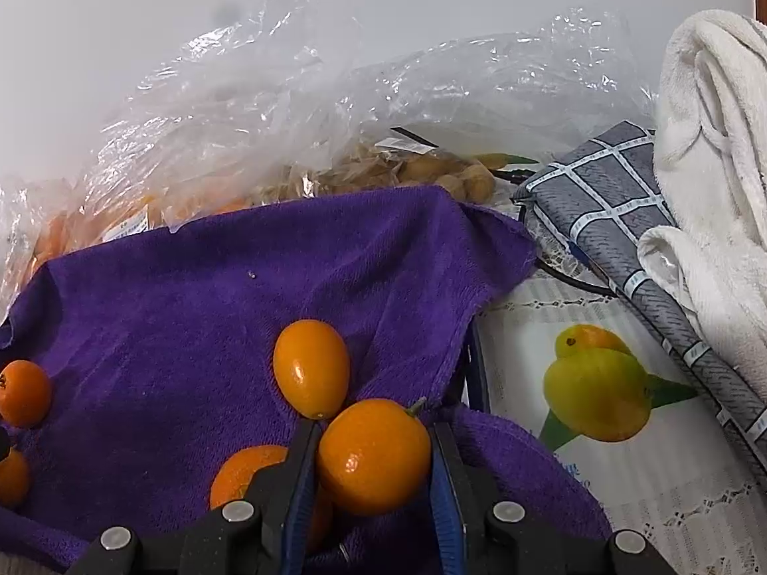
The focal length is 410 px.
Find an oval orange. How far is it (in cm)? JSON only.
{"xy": [312, 369], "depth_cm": 15.2}
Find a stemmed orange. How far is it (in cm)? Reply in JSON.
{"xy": [375, 457], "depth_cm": 9.9}
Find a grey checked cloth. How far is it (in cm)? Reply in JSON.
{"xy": [656, 309], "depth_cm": 14.4}
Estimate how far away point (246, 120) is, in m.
0.266
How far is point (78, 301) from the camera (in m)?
0.258
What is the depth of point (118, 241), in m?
0.250
